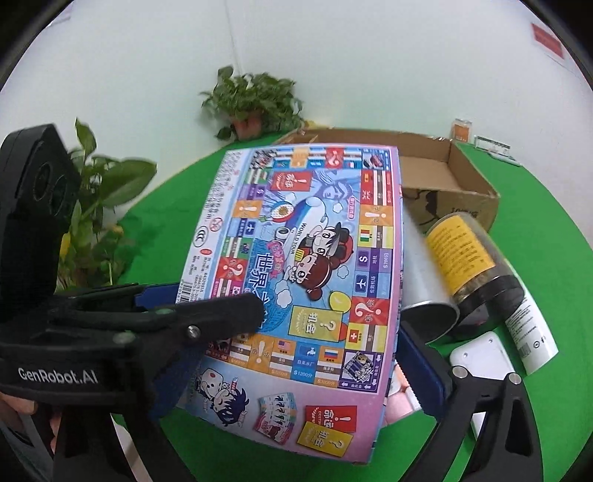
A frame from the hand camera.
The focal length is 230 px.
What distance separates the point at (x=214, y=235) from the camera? The depth is 5.1 inches.
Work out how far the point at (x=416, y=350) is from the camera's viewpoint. It's roughly 3.2 inches from the lens.
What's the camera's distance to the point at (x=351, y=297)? Around 4.0 inches.
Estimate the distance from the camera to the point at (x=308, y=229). 4.6 inches.
